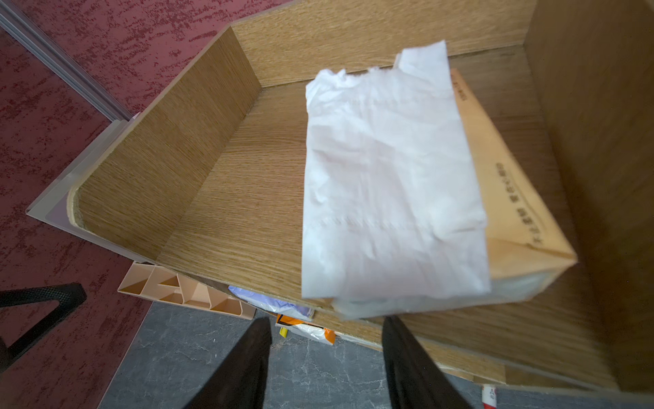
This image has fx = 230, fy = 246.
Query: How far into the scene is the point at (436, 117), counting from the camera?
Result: 10.7 centimetres
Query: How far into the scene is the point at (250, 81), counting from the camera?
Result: 32.0 centimetres
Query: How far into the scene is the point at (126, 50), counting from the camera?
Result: 45.9 centimetres
